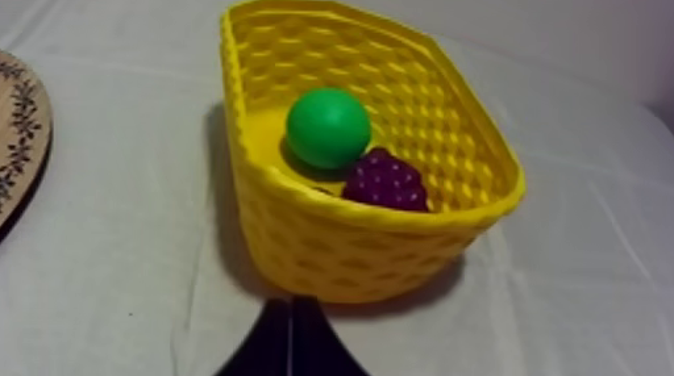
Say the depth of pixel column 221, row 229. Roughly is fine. It's roughly 13 inches from the lens.
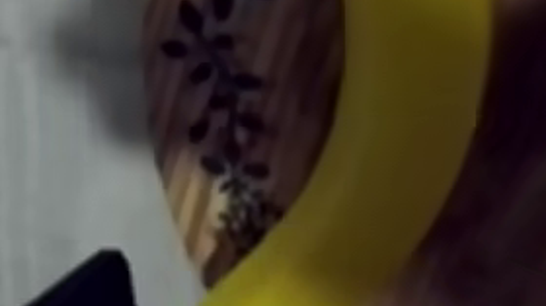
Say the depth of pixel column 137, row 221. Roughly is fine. It's roughly 9 inches from the lens.
